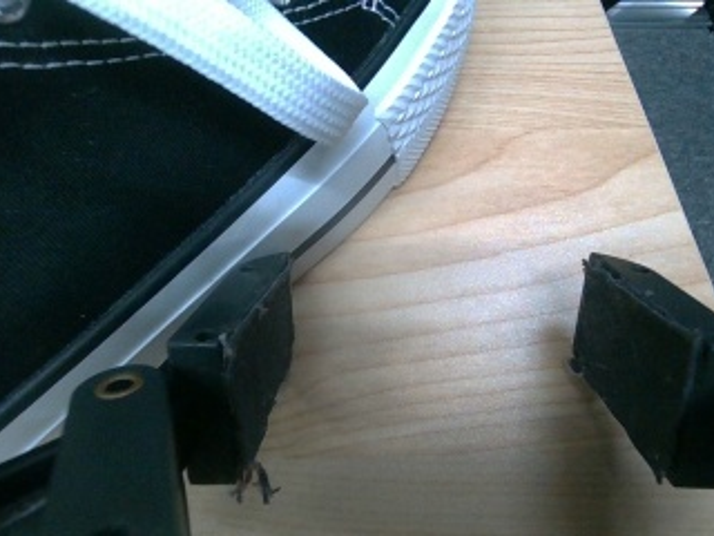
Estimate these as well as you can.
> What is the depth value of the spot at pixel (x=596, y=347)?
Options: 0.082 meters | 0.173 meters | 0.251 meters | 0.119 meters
0.082 meters
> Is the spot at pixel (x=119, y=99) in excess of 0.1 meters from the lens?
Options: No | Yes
No
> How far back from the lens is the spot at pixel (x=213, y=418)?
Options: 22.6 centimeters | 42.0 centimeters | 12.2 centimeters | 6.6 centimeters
6.6 centimeters
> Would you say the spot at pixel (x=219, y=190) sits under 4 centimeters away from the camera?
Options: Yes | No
No
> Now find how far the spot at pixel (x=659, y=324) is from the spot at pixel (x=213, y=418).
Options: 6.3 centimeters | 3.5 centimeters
6.3 centimeters
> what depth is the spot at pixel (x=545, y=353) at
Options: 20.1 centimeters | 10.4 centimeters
10.4 centimeters
